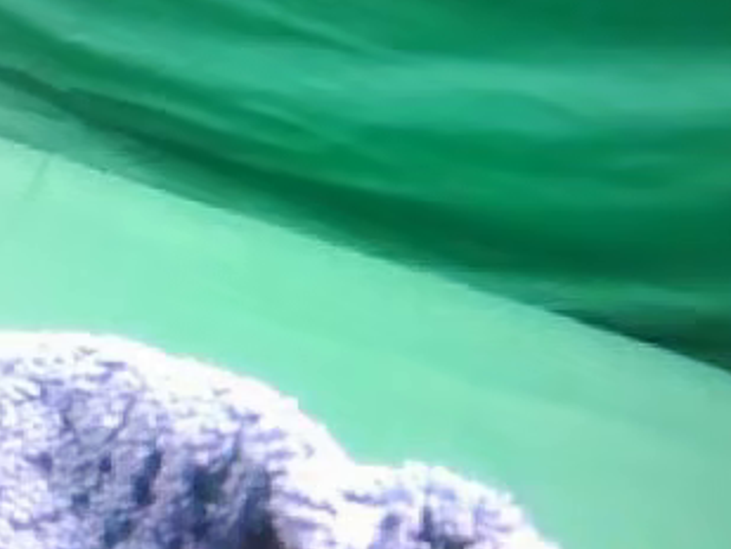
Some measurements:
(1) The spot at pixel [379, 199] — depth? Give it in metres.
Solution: Approximately 0.571 metres.
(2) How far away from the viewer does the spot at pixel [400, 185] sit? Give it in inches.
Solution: Approximately 22.0 inches.
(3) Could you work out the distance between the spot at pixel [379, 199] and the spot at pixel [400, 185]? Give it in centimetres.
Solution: Approximately 1.8 centimetres.
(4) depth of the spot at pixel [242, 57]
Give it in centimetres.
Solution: Approximately 53.0 centimetres.
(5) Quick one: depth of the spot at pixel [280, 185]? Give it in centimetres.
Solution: Approximately 58.3 centimetres.
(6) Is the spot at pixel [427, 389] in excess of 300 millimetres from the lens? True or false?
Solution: True.
